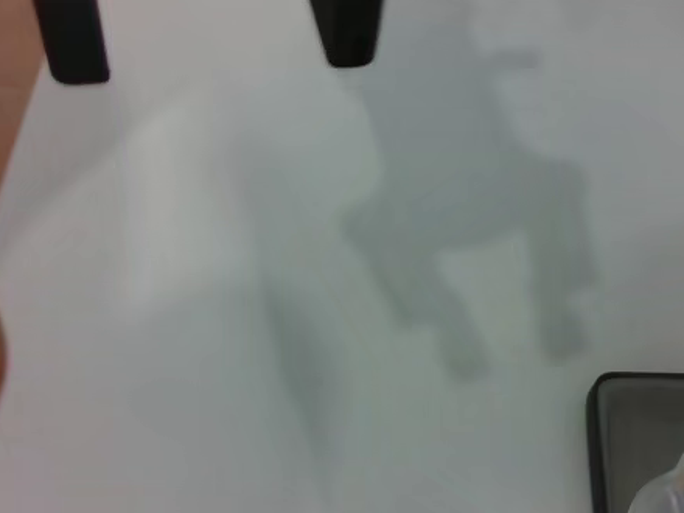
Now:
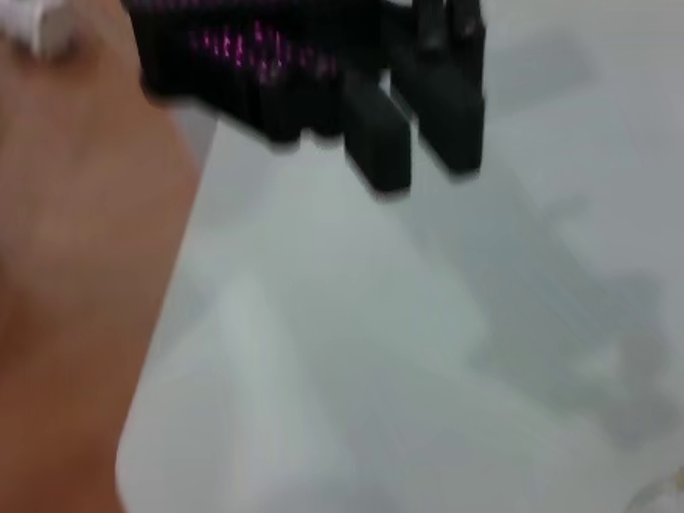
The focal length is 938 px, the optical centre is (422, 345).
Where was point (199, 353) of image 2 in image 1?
[78, 128]
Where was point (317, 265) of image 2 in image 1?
[223, 34]
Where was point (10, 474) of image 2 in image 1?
out of view
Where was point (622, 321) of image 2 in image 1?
[573, 122]
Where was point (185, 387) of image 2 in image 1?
[61, 167]
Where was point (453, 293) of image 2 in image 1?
[383, 78]
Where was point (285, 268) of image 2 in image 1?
[184, 35]
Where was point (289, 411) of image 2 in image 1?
[187, 201]
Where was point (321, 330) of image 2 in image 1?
[226, 111]
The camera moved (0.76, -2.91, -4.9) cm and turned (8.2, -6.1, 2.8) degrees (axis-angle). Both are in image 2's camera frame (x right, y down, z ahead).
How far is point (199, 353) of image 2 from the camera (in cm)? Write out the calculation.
Same point in image 1: (78, 128)
Lens distortion: small
Corrected for the turn = (78, 128) rotated by (-8.2, 6.1, -2.8) degrees = (187, 284)
Parallax in y = 284 - 353 = -69 px
Pixels from centre = 284 - 345 = -61 px
Depth = (focal length * move down - pixels from centre * move ahead) / parallax = (938 * (-2.91) - (-61) * (-4.9)) / (-69) = (-2729.58 - 298.9) / (-69) = -3028.48 / (-69) = 43.9 cm
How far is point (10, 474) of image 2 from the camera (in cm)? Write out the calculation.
Same point in image 1: out of view, so can't triangulate
Depth by eye: about 120.1 cm
